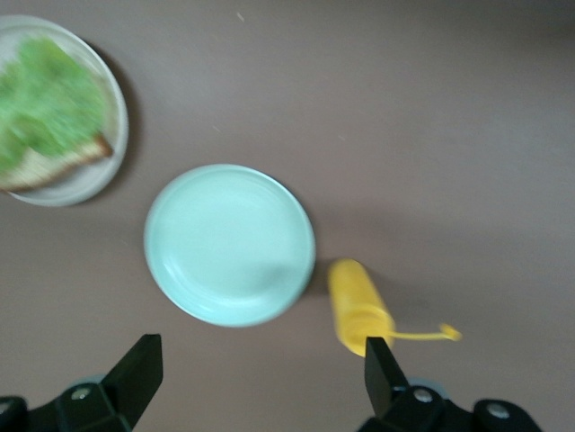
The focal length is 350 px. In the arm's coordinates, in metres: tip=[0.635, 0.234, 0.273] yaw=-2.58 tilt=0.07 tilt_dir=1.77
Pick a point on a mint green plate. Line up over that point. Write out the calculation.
Mint green plate: at (230, 245)
Where the gripper would land: (283, 228)
Offset right in the picture ≈ -0.066 m
Offset up in the picture ≈ -0.021 m
Picture right, in the arm's axes = (cos(yaw), sin(yaw)) = (cos(-2.58), sin(-2.58)) = (-0.846, -0.533)
Picture up, in the arm's axes = (-sin(yaw), cos(yaw)) = (0.533, -0.846)
Move = offset right * picture right + offset up * picture up = -0.066 * (-0.846, -0.533) + (-0.021) * (0.533, -0.846) = (0.045, 0.053) m
Goal = tip + move = (0.635, 0.234) + (0.045, 0.053) = (0.680, 0.287) m
Distance to move = sqrt(0.045^2 + 0.053^2) = 0.070 m
Lined up before moving (within 0.02 m)? 0.070 >= 0.02, so no
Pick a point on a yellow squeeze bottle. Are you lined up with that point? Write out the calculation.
Yellow squeeze bottle: at (362, 315)
Where the gripper would land: (283, 228)
Offset right in the picture ≈ 0.073 m
Offset up in the picture ≈ -0.052 m
Picture right, in the arm's axes = (cos(yaw), sin(yaw)) = (cos(-2.58), sin(-2.58)) = (-0.846, -0.533)
Picture up, in the arm's axes = (-sin(yaw), cos(yaw)) = (0.533, -0.846)
Move = offset right * picture right + offset up * picture up = 0.073 * (-0.846, -0.533) + (-0.052) * (0.533, -0.846) = (-0.089, 0.005) m
Goal = tip + move = (0.635, 0.234) + (-0.089, 0.005) = (0.546, 0.239) m
Distance to move = sqrt((-0.089)^2 + 0.005^2) = 0.089 m
Lined up (within 0.02 m)? 0.089 >= 0.02, so no
